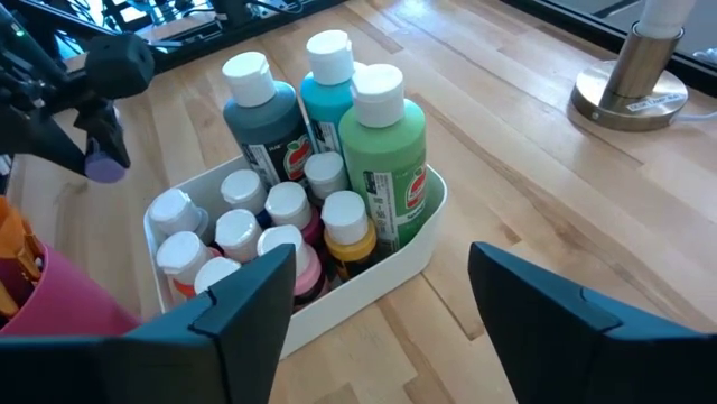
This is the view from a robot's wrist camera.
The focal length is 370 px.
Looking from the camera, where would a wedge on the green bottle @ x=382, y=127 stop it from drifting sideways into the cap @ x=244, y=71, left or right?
Left.

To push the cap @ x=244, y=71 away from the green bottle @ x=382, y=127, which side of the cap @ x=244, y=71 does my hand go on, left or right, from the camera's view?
Right.

